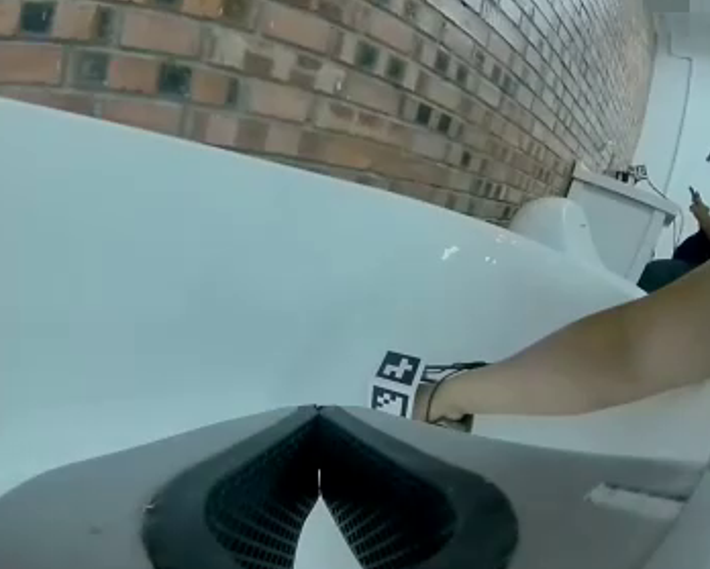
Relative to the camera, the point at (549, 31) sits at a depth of 0.710 metres.
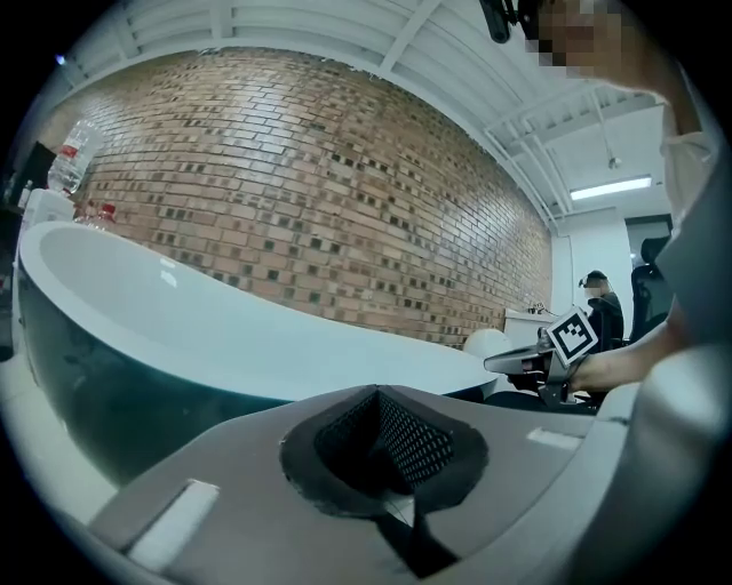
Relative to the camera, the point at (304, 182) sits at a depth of 0.702 metres.
